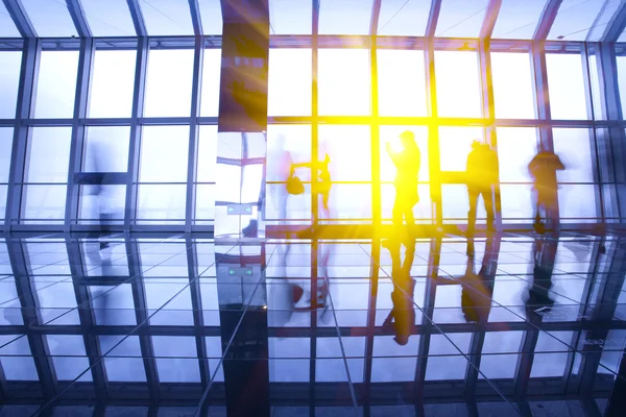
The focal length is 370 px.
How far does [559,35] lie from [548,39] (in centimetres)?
25

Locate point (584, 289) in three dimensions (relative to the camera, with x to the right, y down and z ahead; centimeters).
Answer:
(232, 69, 317)

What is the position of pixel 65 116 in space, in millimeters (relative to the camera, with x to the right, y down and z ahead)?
(-6012, -2240, 9000)

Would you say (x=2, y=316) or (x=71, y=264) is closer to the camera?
(x=2, y=316)

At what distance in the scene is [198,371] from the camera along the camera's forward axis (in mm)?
1772

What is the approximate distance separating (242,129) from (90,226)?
4.83 m

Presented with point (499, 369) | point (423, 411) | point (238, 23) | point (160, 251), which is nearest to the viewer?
point (423, 411)

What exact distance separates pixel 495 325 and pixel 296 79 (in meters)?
7.82

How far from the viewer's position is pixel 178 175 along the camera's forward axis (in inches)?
352

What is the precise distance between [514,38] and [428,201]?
4567mm

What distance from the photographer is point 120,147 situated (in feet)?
29.4

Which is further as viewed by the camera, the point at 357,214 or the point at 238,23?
the point at 357,214

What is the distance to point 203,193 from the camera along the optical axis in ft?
29.0

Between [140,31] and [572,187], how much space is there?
1110cm

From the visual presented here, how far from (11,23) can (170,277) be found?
30.3ft

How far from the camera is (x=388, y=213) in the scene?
346 inches

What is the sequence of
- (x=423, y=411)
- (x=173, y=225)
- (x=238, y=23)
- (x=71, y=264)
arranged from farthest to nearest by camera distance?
1. (x=173, y=225)
2. (x=238, y=23)
3. (x=71, y=264)
4. (x=423, y=411)

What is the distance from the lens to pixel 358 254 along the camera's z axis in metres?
5.15

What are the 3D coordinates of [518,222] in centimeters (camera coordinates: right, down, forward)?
(485, 33, 878)

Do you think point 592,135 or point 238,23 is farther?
point 592,135

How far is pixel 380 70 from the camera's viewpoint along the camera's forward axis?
892 centimetres

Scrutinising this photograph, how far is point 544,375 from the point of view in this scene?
1.70m

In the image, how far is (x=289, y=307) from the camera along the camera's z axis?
2.72m
